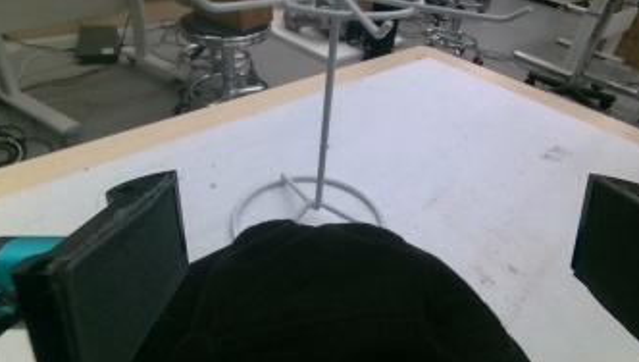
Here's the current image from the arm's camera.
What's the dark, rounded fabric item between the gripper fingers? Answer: looks like a black cap
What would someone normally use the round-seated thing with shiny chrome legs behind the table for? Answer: sitting on
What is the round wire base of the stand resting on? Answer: the white tabletop
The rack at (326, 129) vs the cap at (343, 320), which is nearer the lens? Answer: the cap
